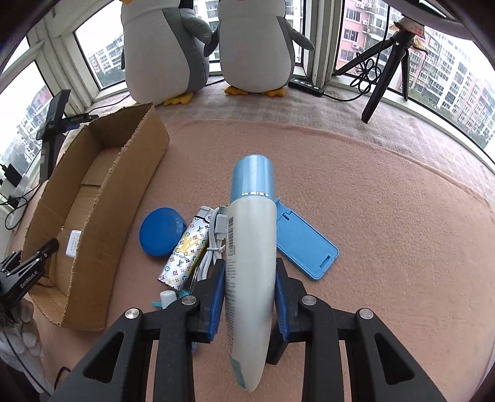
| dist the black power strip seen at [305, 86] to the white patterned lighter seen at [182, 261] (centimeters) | 33.9 |
